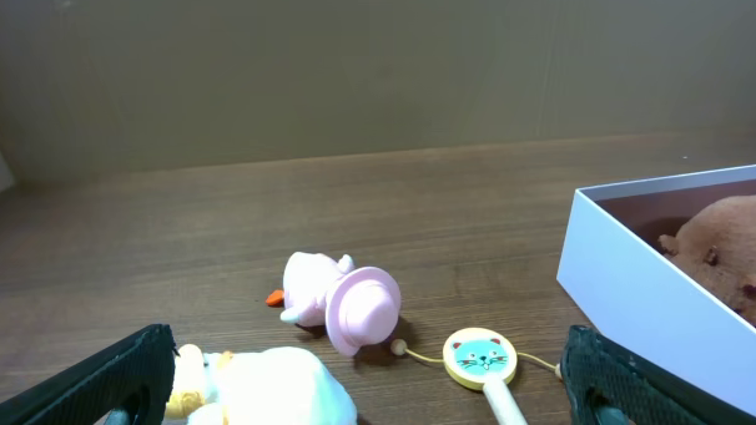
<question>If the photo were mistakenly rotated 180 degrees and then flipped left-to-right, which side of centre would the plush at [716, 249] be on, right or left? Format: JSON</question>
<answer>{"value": "right"}</answer>
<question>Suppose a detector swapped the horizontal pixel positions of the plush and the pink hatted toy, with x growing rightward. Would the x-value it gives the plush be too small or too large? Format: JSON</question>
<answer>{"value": "too small"}</answer>
